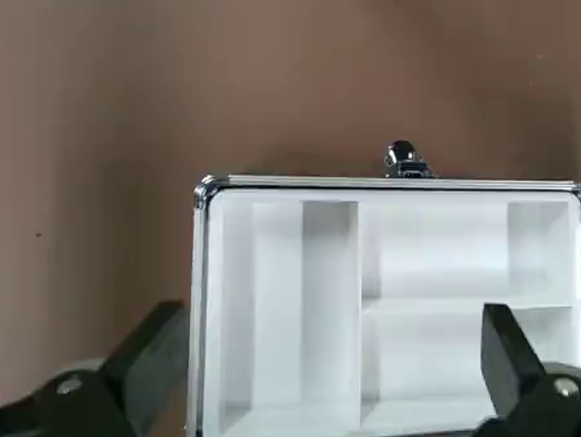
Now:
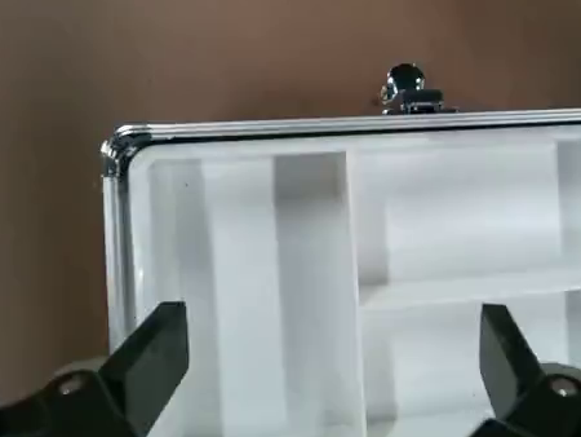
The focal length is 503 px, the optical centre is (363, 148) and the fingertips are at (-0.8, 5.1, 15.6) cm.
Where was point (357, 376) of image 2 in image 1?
[356, 366]
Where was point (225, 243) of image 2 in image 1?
[264, 261]
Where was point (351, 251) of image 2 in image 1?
[357, 272]
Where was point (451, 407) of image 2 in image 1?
[420, 395]
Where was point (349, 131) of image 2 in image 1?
[361, 187]
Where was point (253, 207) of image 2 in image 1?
[286, 236]
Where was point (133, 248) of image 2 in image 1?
[209, 261]
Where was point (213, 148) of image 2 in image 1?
[270, 193]
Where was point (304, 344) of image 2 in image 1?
[316, 339]
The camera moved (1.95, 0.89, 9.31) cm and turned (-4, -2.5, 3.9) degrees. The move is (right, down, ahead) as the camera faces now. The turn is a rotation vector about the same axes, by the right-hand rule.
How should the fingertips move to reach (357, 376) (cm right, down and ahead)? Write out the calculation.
Same point in image 1: (356, 366)
Lens distortion: small
Without the rotation = (356, 366) rotated by (4, 2.5, -3.9) degrees = (391, 325)
Shift in y = 325 - 376 = -51 px
Pixels from centre = 325 - 148 = 177 px
Depth = (focal length * move down - pixels from centre * move ahead) / shift = (503 * 0.89 - 177 * 9.31) / (-51) = (447.67 - 1647.87) / (-51) = -1200.2 / (-51) = 23.5 cm
Right of the camera = (x - centre x) * depth / focal length = (357 - 363) * 23.5 / 503 = -0.3 cm
Down from the camera = (y - centre y) * depth / focal length = (376 - 148) * 23.5 / 503 = 10.7 cm
From the fingertips = (right, down, depth) - fingertips = (-0.3, 10.7, 23.5) - (-0.8, 5.1, 15.6) = (0.5, 5.6, 7.9) cm
Between the fingers? no
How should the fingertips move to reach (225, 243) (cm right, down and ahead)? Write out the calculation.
Same point in image 1: (264, 261)
Lens distortion: small
Without the rotation = (264, 261) rotated by (4, 2.5, -3.9) degrees = (294, 230)
Shift in x = 294 - 225 = 69 px
Pixels from centre = 294 - 363 = -69 px
Depth = (focal length * move right - pixels from centre * move ahead) / shift = (503 * 1.95 - (-69) * 9.31) / 69 = (980.85 - (-642.39)) / 69 = 1623.24 / 69 = 23.5 cm
Right of the camera = (x - centre x) * depth / focal length = (225 - 363) * 23.5 / 503 = -6.4 cm
Down from the camera = (y - centre y) * depth / focal length = (243 - 148) * 23.5 / 503 = 4.4 cm
From the fingertips = (right, down, depth) - fingertips = (-6.4, 4.4, 23.5) - (-0.8, 5.1, 15.6) = (-5.6, -0.7, 7.9) cm
Between the fingers? no
